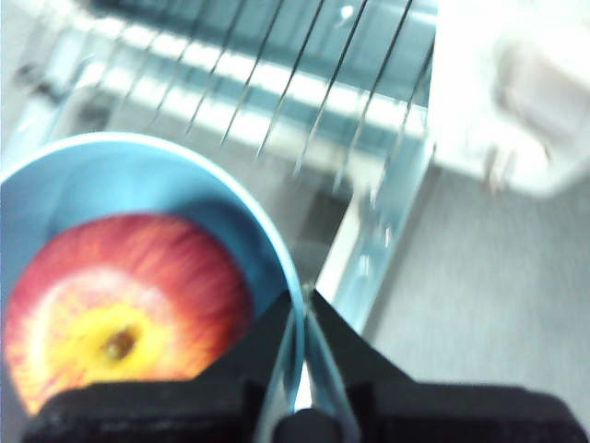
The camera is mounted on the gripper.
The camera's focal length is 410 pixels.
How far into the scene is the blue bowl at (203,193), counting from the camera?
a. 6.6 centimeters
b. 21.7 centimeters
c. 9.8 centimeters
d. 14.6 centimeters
d
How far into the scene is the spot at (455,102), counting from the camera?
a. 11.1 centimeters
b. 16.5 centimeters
b
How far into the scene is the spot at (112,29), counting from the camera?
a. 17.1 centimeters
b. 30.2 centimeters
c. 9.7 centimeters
b
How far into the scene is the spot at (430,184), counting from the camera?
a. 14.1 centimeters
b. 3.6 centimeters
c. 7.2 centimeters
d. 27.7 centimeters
d
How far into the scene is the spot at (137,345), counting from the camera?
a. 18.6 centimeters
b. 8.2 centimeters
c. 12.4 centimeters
c
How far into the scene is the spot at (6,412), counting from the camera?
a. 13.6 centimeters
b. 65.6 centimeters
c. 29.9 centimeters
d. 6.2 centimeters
a
